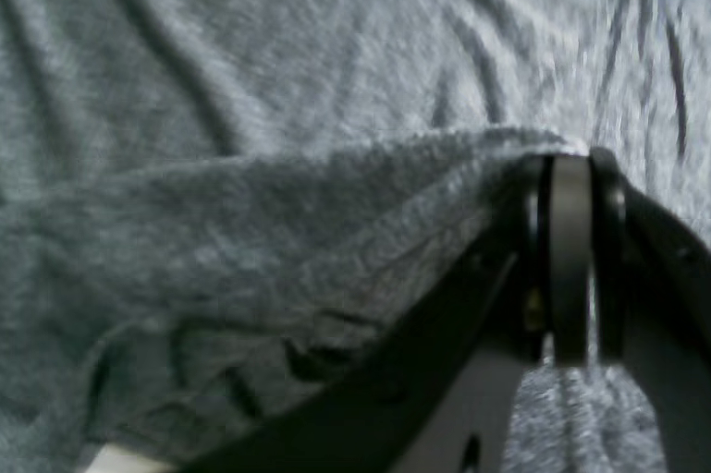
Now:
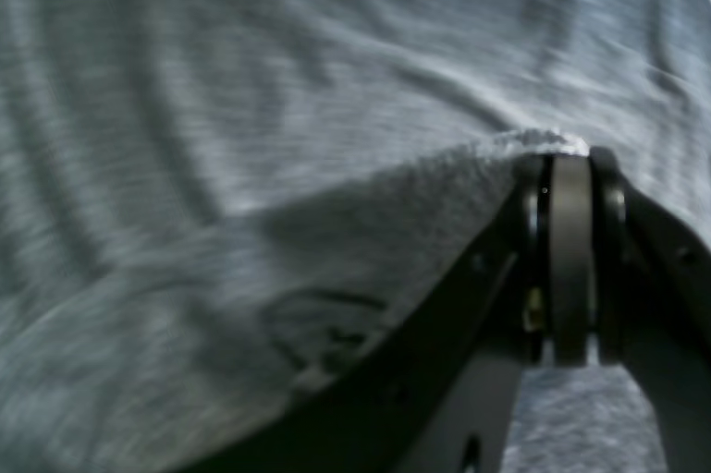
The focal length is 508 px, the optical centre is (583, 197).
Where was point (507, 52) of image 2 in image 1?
out of view
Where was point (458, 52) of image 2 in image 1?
out of view
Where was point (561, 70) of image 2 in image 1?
out of view
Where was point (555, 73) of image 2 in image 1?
out of view
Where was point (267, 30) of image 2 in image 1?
out of view
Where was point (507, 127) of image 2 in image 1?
out of view
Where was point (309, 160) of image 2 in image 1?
out of view
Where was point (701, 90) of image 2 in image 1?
out of view
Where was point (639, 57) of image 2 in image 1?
out of view
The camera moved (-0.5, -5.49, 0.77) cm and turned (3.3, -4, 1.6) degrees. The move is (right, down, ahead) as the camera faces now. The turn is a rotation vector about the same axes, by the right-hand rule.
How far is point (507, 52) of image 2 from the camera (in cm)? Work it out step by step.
In image 1: out of view, so can't triangulate
Depth by eye ≈ 25.6 cm
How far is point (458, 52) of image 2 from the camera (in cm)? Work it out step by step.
In image 1: out of view, so can't triangulate
Depth by eye ≈ 25.3 cm
